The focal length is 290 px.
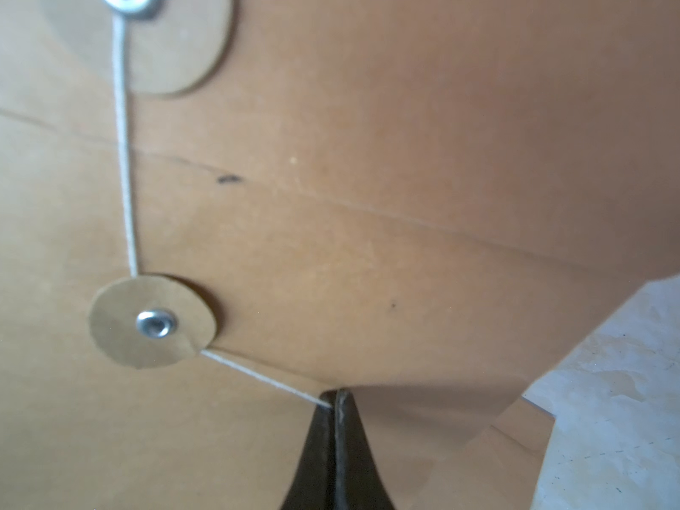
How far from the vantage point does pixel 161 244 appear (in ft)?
0.21

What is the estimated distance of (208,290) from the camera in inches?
2.83

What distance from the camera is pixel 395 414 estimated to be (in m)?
0.11

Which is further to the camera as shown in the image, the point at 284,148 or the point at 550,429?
the point at 550,429

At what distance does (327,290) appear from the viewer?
7.5cm

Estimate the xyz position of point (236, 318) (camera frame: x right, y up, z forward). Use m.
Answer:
(-0.028, -0.016, 0.078)

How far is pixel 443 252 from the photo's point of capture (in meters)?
0.07

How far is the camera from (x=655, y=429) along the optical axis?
308mm

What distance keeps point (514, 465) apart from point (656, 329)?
0.23 meters

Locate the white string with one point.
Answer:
(257, 375)

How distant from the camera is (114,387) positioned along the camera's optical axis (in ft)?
0.29

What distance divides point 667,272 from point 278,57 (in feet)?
0.35

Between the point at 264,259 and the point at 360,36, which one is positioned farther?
the point at 264,259

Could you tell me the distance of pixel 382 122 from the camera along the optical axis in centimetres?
5.2

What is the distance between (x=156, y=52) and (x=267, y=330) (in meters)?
0.06

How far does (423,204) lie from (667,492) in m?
0.42

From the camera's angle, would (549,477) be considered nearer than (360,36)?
No

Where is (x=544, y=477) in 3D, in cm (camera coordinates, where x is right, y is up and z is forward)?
(21.0, -21.3, 30.7)
